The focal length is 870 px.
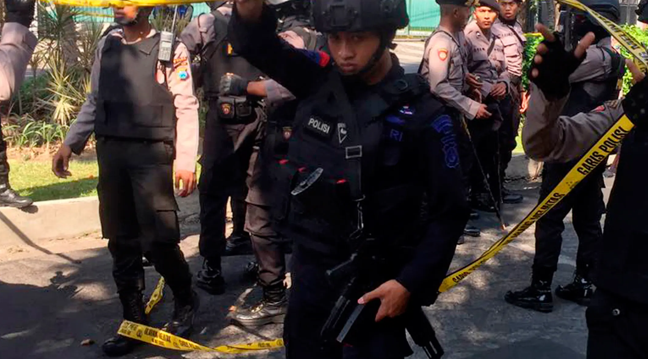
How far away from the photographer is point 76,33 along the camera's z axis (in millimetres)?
10297

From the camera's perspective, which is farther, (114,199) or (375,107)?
(114,199)

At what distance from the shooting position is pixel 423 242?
286cm

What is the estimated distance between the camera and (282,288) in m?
5.43

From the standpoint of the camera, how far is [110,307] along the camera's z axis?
5584 mm

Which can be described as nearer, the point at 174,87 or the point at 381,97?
the point at 381,97

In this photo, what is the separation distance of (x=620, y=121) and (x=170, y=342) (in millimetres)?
2800

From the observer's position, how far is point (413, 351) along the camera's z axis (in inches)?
182

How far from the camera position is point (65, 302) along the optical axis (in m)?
5.67

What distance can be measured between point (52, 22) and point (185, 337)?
618 cm

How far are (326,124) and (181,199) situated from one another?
501 cm

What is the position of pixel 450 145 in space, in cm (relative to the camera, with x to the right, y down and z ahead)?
(42, -11, 284)

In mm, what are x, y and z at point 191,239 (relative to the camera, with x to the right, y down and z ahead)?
(-1066, 483, 7185)

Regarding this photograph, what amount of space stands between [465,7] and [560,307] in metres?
2.62

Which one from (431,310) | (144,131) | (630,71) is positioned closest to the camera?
(630,71)

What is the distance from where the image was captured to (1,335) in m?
5.11

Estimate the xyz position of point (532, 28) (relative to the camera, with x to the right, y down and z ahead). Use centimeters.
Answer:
(325, -236, 1343)

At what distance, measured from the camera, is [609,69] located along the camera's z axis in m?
5.32

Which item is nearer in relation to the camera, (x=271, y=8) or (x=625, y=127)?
(x=625, y=127)

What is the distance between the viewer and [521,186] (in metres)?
9.37

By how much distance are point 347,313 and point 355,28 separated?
0.91 metres

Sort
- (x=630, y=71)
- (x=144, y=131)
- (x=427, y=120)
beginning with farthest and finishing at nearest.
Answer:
(x=144, y=131)
(x=427, y=120)
(x=630, y=71)

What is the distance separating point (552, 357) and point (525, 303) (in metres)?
0.81
